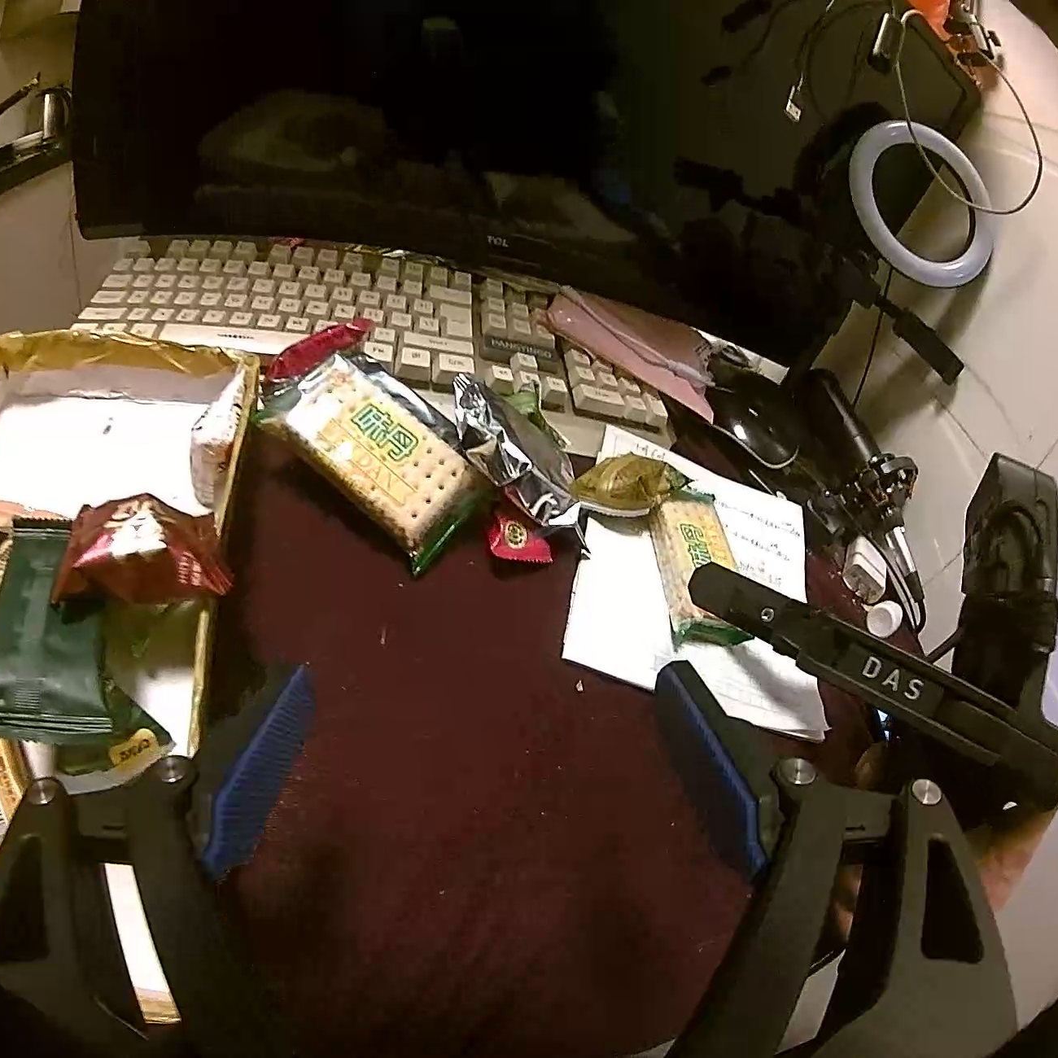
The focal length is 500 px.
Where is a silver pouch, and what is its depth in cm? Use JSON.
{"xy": [513, 456], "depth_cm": 22.3}
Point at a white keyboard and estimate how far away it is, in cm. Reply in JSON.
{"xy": [325, 302], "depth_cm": 29.4}
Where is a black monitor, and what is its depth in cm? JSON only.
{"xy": [366, 115], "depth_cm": 24.3}
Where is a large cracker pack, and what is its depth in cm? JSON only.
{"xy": [378, 456], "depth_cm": 21.6}
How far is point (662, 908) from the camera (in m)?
0.150
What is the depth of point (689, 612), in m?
0.234
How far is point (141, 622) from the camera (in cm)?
15.7
